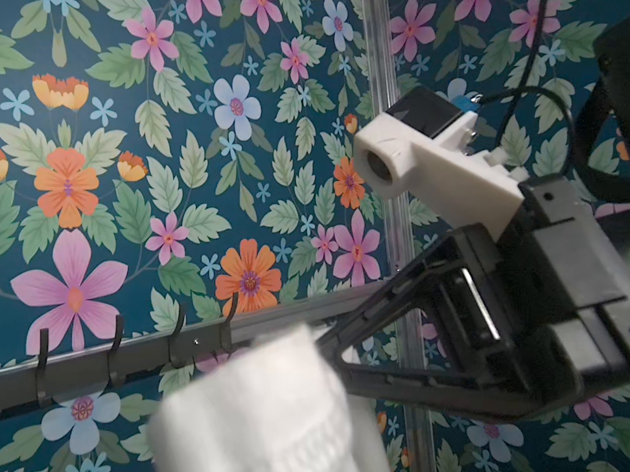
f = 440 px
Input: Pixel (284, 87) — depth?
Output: 69.3cm
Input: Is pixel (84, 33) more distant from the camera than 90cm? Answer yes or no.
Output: no
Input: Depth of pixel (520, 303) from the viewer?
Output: 18.4cm
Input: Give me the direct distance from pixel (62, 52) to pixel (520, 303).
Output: 48.9cm
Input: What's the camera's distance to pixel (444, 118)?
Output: 23.1cm
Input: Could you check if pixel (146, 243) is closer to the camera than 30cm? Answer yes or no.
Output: no
